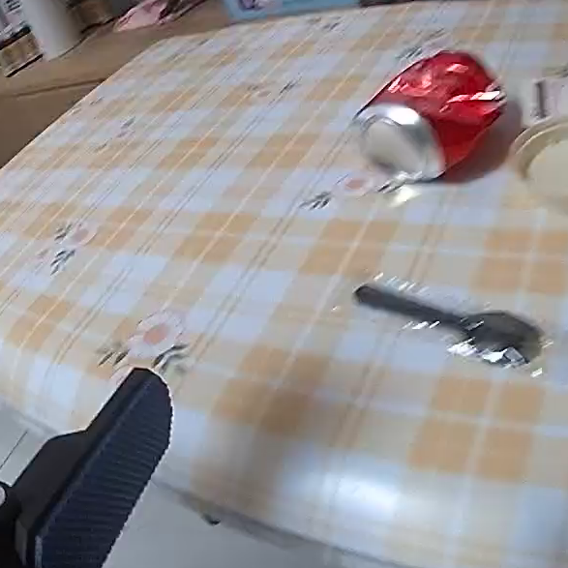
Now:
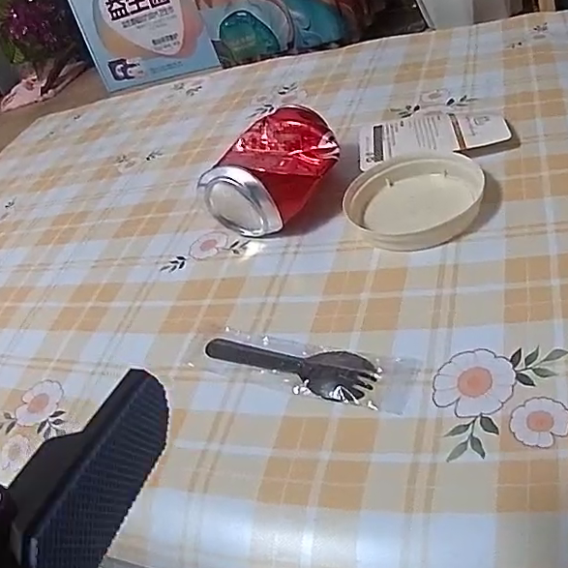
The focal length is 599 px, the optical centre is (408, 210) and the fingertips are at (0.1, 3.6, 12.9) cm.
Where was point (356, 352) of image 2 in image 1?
[522, 314]
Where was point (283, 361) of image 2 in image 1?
[442, 315]
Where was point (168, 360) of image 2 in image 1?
[310, 301]
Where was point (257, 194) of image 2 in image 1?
[421, 136]
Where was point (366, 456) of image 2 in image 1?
[530, 426]
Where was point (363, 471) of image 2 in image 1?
[526, 442]
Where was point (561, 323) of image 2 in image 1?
out of view
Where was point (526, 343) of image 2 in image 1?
out of view
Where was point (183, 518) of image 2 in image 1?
[320, 474]
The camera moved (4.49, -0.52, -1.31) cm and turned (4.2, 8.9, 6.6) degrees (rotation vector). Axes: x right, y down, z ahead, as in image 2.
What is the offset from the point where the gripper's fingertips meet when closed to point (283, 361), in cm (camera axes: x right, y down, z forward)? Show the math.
In image 1: (442, 315)
Lens distortion: too large to triangulate
Estimated depth ≈ 30.7 cm
Right of the camera ≈ -6.7 cm
Down from the camera ≈ 8.1 cm
From the fingertips = (right, down, depth) − fingertips = (-6.7, 8.1, 30.7) − (0.1, 3.6, 12.9) = (-6.8, 4.5, 17.8) cm
If I closed now, would that point be between the fingertips? no
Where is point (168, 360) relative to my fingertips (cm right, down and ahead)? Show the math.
In image 1: (310, 301)
Lens distortion: too large to triangulate
Estimated depth ≈ 32.4 cm
Right of the camera ≈ -14.1 cm
Down from the camera ≈ 8.8 cm
From the fingertips = (right, down, depth) − fingertips = (-14.1, 8.8, 32.4) − (0.1, 3.6, 12.9) = (-14.2, 5.2, 19.5) cm
If I closed now, would that point be between the fingertips? no
